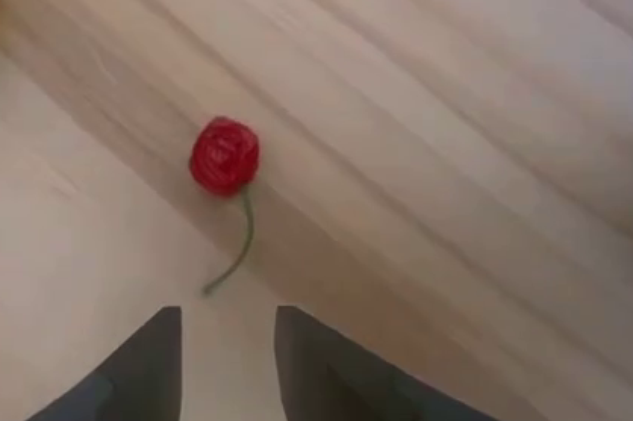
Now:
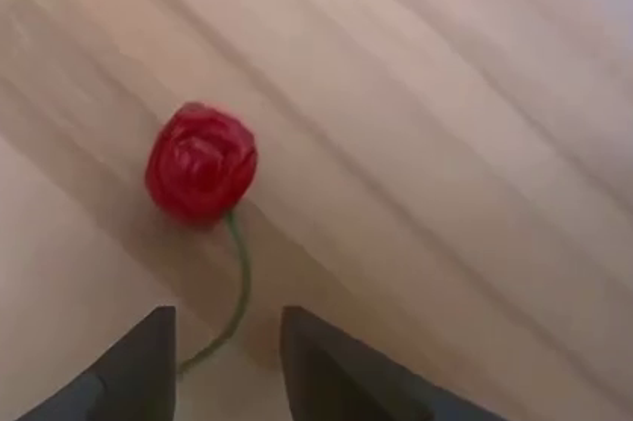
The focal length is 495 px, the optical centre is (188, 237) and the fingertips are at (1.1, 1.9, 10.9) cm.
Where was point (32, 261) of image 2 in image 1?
[122, 222]
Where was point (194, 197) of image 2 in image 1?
[220, 177]
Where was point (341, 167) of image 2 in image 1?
[324, 155]
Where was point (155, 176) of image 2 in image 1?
[195, 165]
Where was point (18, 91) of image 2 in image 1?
[110, 115]
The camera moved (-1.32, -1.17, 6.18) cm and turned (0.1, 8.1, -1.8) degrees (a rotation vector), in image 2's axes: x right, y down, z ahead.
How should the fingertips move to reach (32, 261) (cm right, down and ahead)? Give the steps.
Match in image 1: (122, 222)
Lens distortion: small
With the camera's turn undone = (122, 222) rotated by (-0.1, -8.1, 1.8) degrees = (49, 219)
Parallax in y = 219 - 261 = -42 px
Pixels from centre = 219 - 237 = -18 px
Depth = (focal length * move down - pixels from centre * move ahead) / parallax = (495 * (-1.17) - (-18) * 6.18) / (-42) = (-579.15 - (-111.24)) / (-42) = -467.91 / (-42) = 11.1 cm
Right of the camera = (x - centre x) * depth / focal length = (32 - 188) * 11.1 / 495 = -3.5 cm
Down from the camera = (y - centre y) * depth / focal length = (261 - 237) * 11.1 / 495 = 0.5 cm
Offset = (right, down, depth) - fingertips = (-3.5, 0.5, 11.1) - (1.1, 1.9, 10.9) = (-4.6, -1.4, 0.2) cm
Between the fingers? maybe
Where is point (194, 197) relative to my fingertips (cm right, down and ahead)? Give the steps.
Match in image 1: (220, 177)
Lens distortion: small
With the camera's turn undone = (220, 177) rotated by (-0.1, -8.1, 1.8) degrees = (152, 178)
Parallax in x = 152 - 194 = -42 px
Pixels from centre = 152 - 188 = -36 px
Depth = (focal length * move right - pixels from centre * move ahead) / parallax = (495 * (-1.32) - (-36) * 6.18) / (-42) = (-653.4 - (-222.48)) / (-42) = -430.92 / (-42) = 10.3 cm
Right of the camera = (x - centre x) * depth / focal length = (194 - 188) * 10.3 / 495 = 0.1 cm
Down from the camera = (y - centre y) * depth / focal length = (197 - 237) * 10.3 / 495 = -0.8 cm
Offset = (right, down, depth) - fingertips = (0.1, -0.8, 10.3) - (1.1, 1.9, 10.9) = (-1.0, -2.7, -0.6) cm
Between the fingers? no
